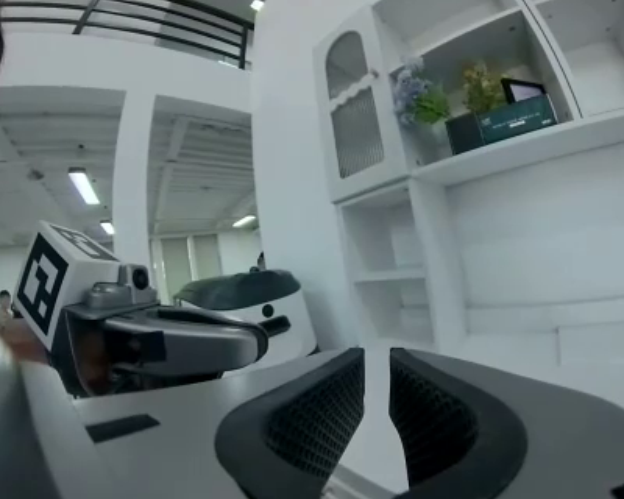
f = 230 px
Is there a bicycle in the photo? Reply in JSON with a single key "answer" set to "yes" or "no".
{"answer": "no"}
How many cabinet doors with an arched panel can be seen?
There is one cabinet door with an arched panel.
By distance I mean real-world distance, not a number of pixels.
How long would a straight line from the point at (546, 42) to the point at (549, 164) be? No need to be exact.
Roughly 33 centimeters
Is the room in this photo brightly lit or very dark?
The room is brightly lit, with a slightly cool tone.
